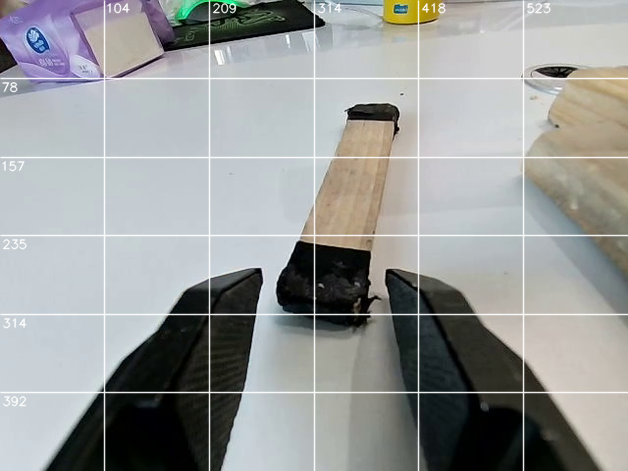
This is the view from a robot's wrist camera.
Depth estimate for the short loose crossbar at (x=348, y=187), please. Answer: The short loose crossbar at (x=348, y=187) sits about 0.125 meters away.
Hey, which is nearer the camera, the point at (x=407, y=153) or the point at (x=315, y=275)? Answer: Looks like the point at (x=315, y=275).
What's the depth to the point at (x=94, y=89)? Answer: Looks like 0.298 meters.
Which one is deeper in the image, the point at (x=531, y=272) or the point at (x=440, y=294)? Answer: The point at (x=531, y=272), by depth.
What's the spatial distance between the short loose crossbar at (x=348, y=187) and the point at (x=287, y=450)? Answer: Around 0.095 meters, point to point.
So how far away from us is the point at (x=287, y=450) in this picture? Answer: That's 0.074 meters.
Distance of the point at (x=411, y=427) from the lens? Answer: About 0.076 meters.
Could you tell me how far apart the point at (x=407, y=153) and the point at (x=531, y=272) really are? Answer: Somewhere around 0.089 meters.
